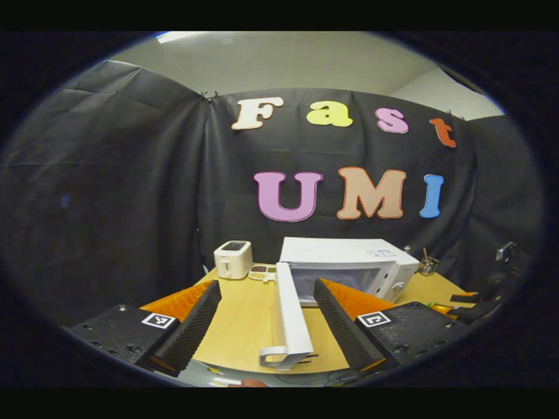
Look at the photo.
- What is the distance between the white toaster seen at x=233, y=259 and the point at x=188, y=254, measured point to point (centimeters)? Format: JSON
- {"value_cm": 32.2}
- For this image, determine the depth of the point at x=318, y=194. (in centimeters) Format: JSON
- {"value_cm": 77.0}
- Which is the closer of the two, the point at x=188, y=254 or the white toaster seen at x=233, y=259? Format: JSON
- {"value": "white toaster seen at x=233, y=259"}
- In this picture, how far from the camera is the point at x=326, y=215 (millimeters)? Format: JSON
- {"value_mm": 778}
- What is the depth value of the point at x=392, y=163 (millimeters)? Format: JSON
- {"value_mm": 702}
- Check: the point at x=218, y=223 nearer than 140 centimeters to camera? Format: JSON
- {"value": true}
